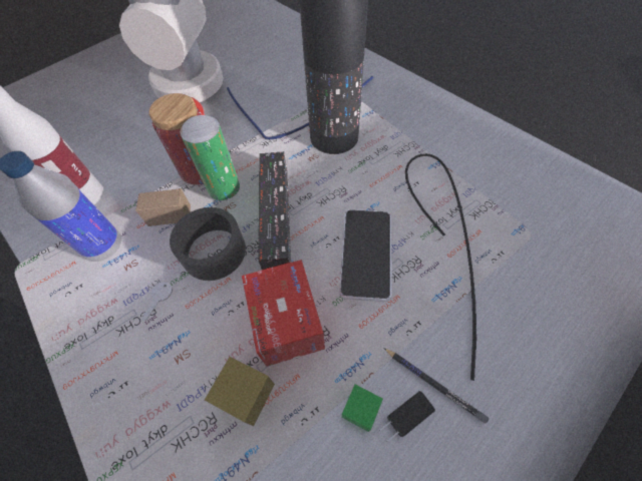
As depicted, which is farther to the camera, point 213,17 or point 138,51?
point 213,17

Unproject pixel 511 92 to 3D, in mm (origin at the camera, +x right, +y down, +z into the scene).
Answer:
(865, -674, 1667)

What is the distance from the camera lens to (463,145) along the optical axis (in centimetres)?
64.3

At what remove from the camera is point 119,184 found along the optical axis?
624 millimetres

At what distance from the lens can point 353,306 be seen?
0.496 m

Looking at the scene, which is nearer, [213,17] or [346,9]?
[346,9]

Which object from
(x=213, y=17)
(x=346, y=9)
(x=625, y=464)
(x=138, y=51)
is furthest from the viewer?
(x=213, y=17)

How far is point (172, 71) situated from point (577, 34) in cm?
212.7

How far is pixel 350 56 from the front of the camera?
0.493 meters

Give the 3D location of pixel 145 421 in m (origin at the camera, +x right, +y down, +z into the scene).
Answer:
(-0.206, 0.213, 0.431)

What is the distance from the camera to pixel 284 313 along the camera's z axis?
421mm

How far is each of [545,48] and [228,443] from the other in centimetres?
221.9

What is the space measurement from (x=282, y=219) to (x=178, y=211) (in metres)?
0.165

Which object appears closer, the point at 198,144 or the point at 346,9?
the point at 346,9

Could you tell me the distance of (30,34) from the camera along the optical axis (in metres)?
2.064

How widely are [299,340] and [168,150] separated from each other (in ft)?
1.158

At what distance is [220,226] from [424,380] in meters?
0.356

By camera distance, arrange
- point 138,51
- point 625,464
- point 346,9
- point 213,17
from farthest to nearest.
point 213,17 > point 138,51 > point 625,464 > point 346,9

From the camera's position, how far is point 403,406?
409mm

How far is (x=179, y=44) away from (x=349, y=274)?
0.485m

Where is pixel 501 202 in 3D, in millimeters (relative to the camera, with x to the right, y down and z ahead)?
(284, -59, 577)

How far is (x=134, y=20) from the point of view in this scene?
0.597m

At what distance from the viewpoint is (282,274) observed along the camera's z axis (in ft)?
1.468
